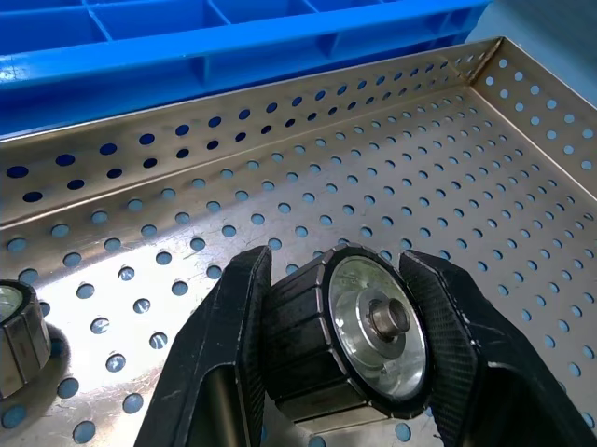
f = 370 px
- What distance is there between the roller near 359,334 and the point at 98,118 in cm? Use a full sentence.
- A straight line from the roller near 359,334 to the point at 98,118 would be 12.0cm long.
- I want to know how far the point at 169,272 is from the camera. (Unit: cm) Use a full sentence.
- The point at 169,272 has a depth from the camera of 14.8cm.
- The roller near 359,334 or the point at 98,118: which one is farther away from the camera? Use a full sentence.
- Of the pair the roller near 359,334 and the point at 98,118, the one farther out is the point at 98,118.
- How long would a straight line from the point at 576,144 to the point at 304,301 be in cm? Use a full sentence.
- The straight-line distance between the point at 576,144 and the point at 304,301 is 25.5cm.
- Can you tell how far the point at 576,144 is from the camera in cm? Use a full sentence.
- Relative to the camera, the point at 576,144 sits at a depth of 23.8cm.
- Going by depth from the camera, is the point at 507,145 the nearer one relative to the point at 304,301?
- Nope
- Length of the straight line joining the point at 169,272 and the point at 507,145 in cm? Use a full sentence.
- A straight line from the point at 169,272 to the point at 507,145 would be 23.1cm long.
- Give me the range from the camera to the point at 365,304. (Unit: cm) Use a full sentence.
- Measured from the camera, the point at 365,304 is 7.7cm away.
